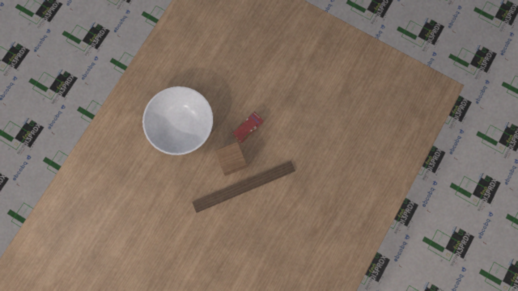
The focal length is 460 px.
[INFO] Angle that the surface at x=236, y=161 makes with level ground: 0°
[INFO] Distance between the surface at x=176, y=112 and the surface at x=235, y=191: 0.20 m
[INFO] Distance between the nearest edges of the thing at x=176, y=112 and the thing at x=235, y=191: 0.09 m
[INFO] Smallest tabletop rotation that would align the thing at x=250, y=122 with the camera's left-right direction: 45°
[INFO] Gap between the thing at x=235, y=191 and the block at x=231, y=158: 0.02 m
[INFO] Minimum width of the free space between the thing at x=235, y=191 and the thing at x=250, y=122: 0.07 m
